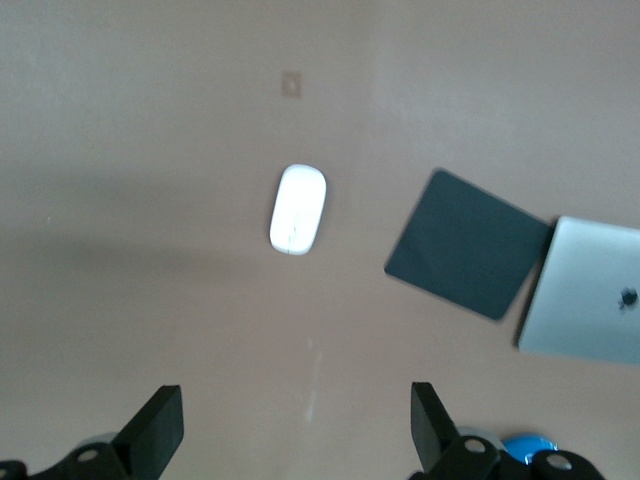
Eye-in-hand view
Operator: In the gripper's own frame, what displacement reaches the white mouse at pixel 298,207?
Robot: You'd move 0.021 meters to the left, 0.080 meters up and 0.337 meters forward.
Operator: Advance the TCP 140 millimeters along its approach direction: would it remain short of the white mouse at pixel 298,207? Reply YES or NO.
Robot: YES
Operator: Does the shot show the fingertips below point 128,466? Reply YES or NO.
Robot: NO.
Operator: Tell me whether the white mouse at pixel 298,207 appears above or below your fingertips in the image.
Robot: In the image, the white mouse at pixel 298,207 is above the fingertips.
